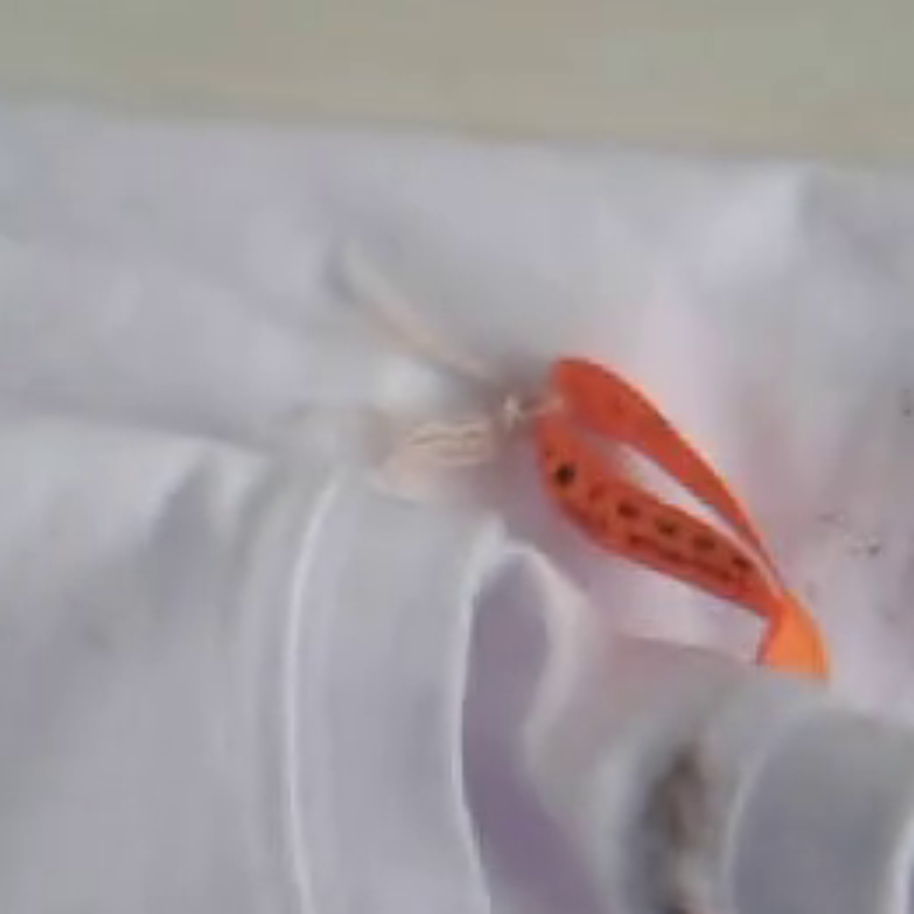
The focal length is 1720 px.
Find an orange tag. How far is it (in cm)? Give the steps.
Location: (593, 414)
Edges: (550, 400), (825, 674)
Size in pixels = sqrt((825 - 550)^2 + (674 - 400)^2) = 388 px
Physical size ≈ 4.6 cm
Depth = focal length * physical size / size in pixels = 1720 * 4.6 / 388 = 20.4 cm
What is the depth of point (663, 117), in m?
0.21
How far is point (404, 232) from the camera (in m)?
0.22
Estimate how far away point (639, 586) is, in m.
0.21
